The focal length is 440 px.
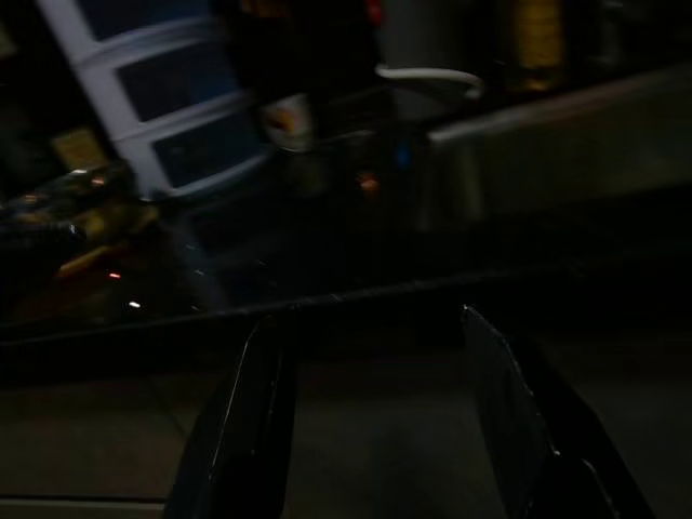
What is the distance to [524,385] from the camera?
0.249ft

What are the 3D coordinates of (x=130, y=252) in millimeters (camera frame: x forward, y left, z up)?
(452, 222, -1)

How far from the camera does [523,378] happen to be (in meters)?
0.077

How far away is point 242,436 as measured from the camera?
6.6 centimetres

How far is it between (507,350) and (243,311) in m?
0.202

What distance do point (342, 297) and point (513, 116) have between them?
0.470m

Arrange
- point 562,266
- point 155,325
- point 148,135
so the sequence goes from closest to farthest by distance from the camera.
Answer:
point 562,266, point 155,325, point 148,135

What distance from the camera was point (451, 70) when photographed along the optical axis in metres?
0.579

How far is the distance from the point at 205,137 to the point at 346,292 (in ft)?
1.557

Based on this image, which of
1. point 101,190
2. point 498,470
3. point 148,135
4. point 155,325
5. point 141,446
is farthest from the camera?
point 148,135

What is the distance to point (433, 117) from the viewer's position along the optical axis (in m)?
0.635

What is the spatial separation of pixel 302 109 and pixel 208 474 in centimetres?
70.6

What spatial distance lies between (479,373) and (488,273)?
0.132m

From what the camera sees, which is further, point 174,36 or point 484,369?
point 174,36

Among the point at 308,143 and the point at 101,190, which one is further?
the point at 308,143

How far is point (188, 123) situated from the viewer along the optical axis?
60.8cm

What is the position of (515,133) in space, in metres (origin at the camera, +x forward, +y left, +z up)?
(0.529, -0.207, 0.144)

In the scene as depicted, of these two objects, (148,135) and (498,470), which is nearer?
(498,470)

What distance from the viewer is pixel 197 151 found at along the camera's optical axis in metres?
0.637

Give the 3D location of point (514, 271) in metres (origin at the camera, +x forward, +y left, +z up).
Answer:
(0.214, -0.083, -0.010)

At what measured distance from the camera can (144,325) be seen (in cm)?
29.0

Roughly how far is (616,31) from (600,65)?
0.139ft

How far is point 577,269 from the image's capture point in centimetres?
20.6
